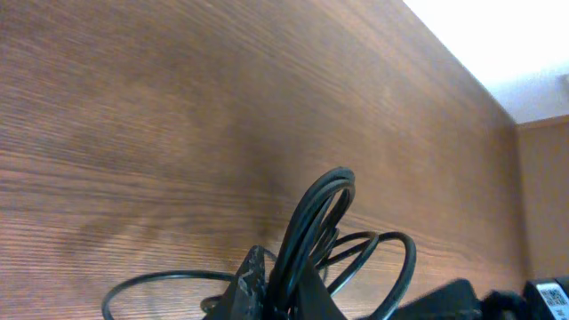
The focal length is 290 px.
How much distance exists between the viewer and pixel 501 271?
62.3cm

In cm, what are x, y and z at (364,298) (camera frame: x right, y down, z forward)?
(9.2, 15.8, 32.9)

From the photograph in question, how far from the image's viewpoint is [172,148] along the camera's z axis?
0.216 metres

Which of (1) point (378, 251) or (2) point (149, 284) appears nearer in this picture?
(2) point (149, 284)

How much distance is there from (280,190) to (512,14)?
54.8 cm

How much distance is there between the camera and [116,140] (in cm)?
19.3

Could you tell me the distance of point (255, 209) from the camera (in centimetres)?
25.4

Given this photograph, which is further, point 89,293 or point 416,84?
point 416,84

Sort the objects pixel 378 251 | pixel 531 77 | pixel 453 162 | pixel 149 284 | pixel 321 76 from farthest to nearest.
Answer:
pixel 531 77 > pixel 453 162 > pixel 378 251 > pixel 321 76 > pixel 149 284

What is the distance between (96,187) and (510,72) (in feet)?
2.712

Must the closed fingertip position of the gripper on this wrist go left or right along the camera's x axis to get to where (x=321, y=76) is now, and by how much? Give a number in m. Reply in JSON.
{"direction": "right", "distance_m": 0.043}

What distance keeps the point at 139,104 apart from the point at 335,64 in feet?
0.776

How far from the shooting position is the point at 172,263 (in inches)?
8.05

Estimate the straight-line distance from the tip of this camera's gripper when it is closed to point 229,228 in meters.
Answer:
0.149

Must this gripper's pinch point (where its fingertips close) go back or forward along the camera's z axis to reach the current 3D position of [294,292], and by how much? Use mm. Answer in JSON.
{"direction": "back", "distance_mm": 27}

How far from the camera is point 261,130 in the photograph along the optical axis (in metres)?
0.270

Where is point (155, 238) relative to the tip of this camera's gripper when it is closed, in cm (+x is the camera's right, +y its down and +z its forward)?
(-8.9, 2.1, 10.5)

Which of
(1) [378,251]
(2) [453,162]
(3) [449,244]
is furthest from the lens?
(2) [453,162]

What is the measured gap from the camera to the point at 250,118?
264mm

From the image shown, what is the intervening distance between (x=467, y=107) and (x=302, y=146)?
0.511 m

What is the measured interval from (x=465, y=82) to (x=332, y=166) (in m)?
0.503

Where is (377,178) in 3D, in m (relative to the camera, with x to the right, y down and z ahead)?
(0.120, 0.023, 0.376)

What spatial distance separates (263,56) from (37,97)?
182mm

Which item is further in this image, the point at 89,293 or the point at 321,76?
the point at 321,76

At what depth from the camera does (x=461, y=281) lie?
0.186 metres

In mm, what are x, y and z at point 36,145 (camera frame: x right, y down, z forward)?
(-145, -9, 167)

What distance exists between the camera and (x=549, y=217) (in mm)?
772
